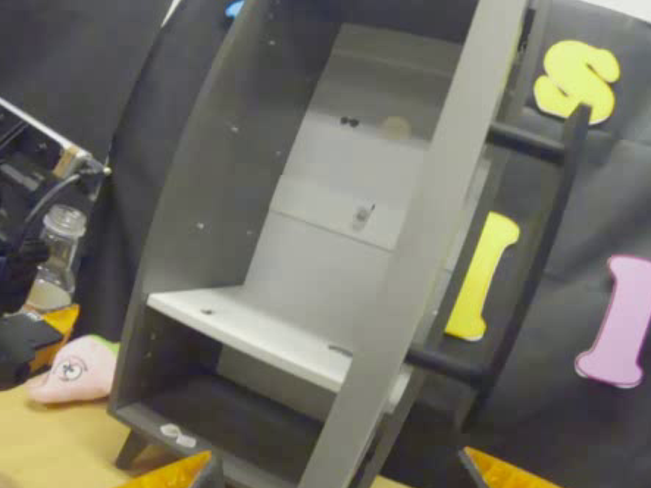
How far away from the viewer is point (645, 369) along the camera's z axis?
2.693 ft

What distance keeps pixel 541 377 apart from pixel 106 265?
3.744ft

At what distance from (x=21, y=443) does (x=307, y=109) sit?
834 mm

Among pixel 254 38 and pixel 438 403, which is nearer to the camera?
pixel 254 38

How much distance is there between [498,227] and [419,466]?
25.68 inches

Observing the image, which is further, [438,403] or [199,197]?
[438,403]

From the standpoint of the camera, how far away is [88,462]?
56.7 cm

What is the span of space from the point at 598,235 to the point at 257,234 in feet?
2.365

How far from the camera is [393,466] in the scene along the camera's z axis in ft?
3.238

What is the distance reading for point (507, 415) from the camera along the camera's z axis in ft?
3.010

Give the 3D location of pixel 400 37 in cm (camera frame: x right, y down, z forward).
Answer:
(14.4, -46.4, 84.0)

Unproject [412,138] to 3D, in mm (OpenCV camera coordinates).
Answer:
(154, -215, 815)

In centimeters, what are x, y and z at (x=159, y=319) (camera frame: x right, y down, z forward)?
(-24.3, 12.2, 64.8)

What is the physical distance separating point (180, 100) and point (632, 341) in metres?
1.286

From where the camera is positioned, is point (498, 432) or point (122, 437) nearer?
point (122, 437)

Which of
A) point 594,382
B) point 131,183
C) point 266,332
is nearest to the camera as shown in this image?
point 266,332

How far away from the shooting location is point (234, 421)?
69.1 cm

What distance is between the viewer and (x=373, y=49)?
0.856 meters

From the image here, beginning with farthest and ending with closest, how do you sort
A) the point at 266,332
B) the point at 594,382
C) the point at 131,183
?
1. the point at 131,183
2. the point at 594,382
3. the point at 266,332

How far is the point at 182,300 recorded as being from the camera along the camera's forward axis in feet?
2.076

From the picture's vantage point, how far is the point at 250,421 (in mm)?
711

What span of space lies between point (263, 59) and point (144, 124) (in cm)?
62.8

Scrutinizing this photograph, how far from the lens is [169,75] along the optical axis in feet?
3.881
